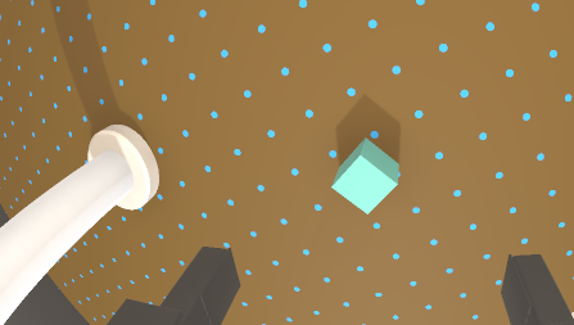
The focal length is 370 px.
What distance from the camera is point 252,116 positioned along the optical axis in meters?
0.319

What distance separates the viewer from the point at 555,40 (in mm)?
216

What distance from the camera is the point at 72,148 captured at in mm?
412

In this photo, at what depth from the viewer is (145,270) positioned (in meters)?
0.459

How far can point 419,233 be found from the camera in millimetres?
318

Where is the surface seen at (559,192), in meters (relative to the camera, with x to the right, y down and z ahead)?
(0.232, 0.028, 0.261)

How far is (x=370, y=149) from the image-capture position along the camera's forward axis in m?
0.283

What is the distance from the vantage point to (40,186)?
1.542 feet

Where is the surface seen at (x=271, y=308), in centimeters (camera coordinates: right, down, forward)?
(-2.4, 16.9, 41.7)

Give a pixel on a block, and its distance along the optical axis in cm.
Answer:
[366,176], 27.1 cm

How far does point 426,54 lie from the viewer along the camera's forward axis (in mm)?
254
